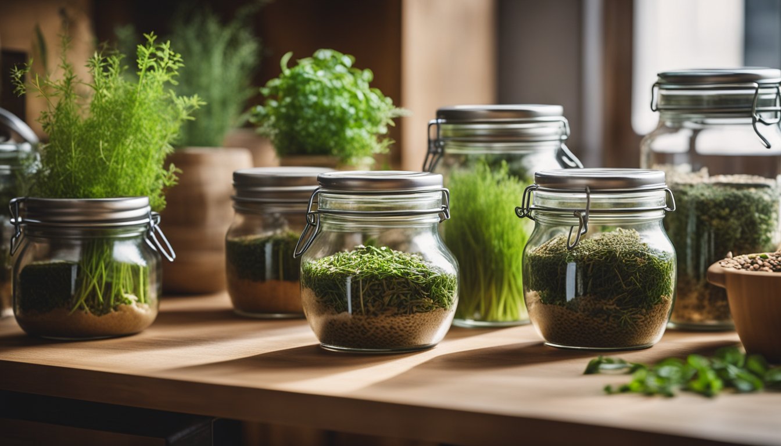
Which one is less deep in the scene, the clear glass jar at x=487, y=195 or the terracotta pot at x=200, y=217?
clear glass jar

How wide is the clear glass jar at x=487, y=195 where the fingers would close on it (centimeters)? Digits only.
11.7

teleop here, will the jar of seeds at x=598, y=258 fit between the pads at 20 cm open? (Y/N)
Y

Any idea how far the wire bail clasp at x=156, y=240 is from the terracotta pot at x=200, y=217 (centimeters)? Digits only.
15.3

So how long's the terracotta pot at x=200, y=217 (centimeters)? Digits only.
12.4

